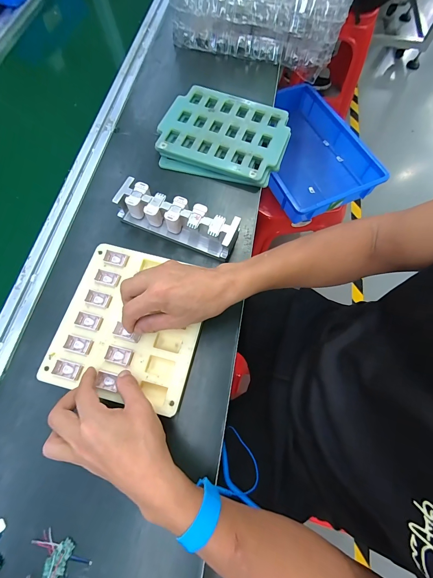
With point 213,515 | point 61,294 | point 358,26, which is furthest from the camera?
point 358,26

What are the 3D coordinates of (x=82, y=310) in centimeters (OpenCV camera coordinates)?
(-17.8, 2.9, 35.9)

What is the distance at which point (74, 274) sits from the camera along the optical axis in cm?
40.8

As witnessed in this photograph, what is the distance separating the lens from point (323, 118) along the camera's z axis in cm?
84.0

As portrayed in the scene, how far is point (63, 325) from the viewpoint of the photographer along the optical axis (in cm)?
35.2

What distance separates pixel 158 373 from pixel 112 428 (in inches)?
3.53

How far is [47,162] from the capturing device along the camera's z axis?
3.098ft

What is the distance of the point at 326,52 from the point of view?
576mm

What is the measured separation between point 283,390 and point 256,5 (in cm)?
71.6

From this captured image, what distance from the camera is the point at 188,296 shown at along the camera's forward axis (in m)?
0.302

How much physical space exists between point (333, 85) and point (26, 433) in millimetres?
1982

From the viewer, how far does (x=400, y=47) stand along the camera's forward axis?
5.769 feet

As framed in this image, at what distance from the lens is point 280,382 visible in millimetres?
422

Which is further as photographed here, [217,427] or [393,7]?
[393,7]

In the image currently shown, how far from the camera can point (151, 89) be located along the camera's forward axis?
1.883ft

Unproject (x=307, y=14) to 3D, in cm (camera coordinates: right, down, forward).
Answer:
(17.7, -53.2, 52.2)

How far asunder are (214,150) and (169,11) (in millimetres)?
354

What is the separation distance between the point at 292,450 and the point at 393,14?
2855 mm

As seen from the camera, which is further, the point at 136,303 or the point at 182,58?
the point at 182,58

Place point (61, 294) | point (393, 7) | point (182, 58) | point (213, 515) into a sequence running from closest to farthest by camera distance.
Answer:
1. point (213, 515)
2. point (61, 294)
3. point (182, 58)
4. point (393, 7)

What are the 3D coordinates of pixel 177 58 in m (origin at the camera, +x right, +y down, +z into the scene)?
(-0.090, -0.534, 0.626)

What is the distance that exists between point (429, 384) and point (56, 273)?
46.7 centimetres

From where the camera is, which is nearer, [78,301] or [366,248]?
[366,248]
